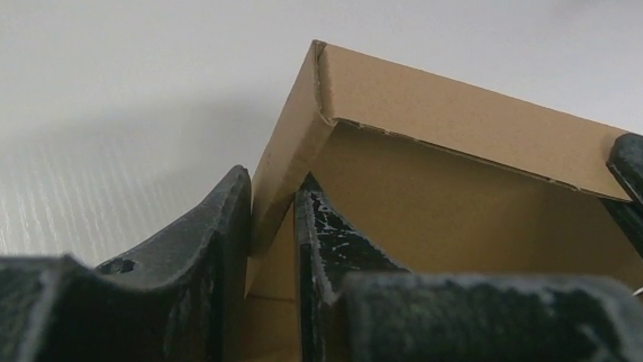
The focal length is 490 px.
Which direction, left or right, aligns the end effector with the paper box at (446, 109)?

right

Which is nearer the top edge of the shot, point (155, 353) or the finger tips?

the finger tips

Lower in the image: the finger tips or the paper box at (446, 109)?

the finger tips

